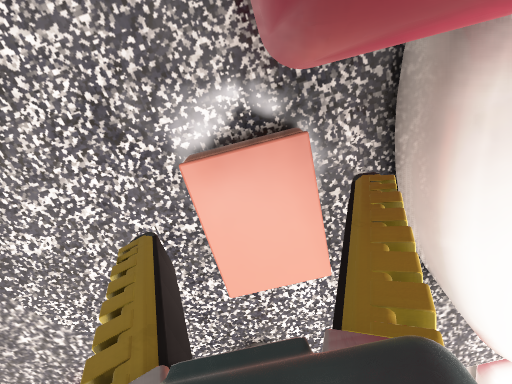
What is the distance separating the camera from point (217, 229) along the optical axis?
27.2 cm

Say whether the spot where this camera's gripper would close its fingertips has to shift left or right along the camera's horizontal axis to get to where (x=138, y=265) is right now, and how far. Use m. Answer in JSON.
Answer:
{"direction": "left", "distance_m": 0.051}

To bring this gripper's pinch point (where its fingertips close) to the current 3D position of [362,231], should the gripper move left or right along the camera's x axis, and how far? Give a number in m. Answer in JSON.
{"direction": "right", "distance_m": 0.036}

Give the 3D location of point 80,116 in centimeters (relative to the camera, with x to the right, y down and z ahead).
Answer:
(-17.8, -7.6, 25.4)

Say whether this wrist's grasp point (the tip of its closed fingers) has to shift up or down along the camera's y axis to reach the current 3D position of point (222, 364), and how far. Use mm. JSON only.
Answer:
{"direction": "down", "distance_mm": 17}

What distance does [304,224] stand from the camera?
0.901ft

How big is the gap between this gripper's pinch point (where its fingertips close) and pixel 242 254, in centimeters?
15.7

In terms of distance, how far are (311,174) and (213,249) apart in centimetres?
13.6

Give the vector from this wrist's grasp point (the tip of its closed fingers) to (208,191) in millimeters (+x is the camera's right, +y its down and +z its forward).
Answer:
(-48, -19, 115)

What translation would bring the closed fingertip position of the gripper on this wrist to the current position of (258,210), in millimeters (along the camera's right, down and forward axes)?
(2, 1, 126)

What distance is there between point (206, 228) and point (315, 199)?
0.395ft

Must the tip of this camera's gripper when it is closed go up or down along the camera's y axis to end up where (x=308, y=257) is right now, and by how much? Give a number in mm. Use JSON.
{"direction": "down", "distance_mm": 58}

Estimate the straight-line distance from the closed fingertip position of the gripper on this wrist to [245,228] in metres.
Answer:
0.136

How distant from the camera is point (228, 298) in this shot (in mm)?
358

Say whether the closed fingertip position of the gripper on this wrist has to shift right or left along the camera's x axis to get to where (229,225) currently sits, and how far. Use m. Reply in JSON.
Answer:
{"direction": "left", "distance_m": 0.029}

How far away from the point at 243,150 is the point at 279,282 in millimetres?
168

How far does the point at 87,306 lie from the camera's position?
13.82 inches

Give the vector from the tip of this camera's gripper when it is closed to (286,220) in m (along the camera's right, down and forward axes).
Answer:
(0.033, 0.012, 0.132)

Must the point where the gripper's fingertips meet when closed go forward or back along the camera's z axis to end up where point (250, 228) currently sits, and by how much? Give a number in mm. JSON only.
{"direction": "forward", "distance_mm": 134}

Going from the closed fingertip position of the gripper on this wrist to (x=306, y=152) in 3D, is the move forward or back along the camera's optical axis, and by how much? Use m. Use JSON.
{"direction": "forward", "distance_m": 0.104}
